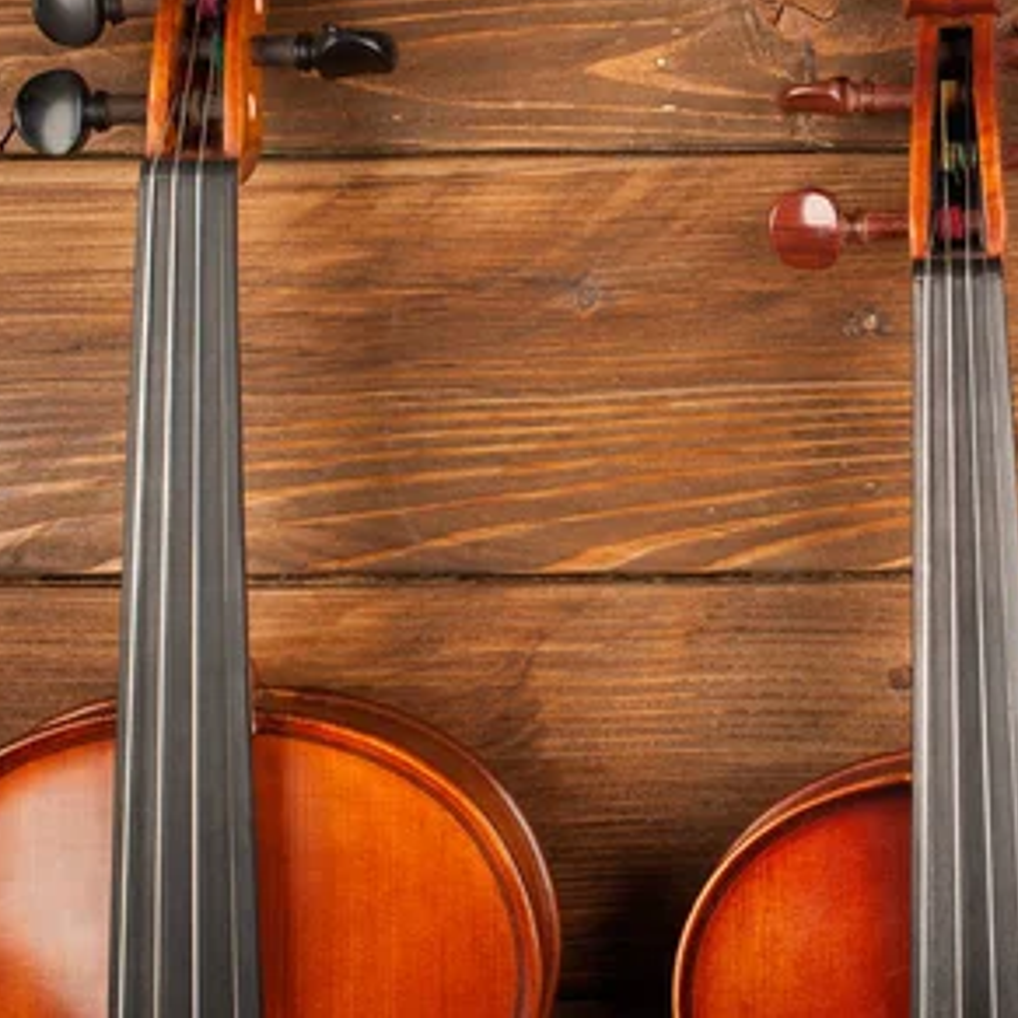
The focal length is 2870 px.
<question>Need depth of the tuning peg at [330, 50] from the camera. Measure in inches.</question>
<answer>about 27.3 inches</answer>
